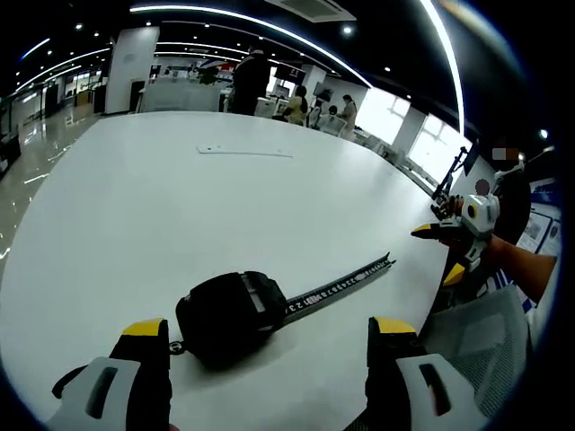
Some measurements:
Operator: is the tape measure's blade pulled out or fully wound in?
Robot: the blade is pulled partway out of the case.
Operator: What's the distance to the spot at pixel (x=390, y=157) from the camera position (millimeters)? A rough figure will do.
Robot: 3753 mm.
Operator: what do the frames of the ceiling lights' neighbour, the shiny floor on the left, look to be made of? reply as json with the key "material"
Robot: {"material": "polished tile"}
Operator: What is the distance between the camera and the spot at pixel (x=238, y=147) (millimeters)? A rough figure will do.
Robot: 513 mm.
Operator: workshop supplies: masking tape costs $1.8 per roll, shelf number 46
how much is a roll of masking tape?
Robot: $1.8 per roll
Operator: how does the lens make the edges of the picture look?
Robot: curved, with dark corners
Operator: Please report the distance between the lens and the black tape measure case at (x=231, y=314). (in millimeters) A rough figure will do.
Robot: 102 mm.
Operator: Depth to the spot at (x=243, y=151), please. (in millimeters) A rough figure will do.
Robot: 501 mm.
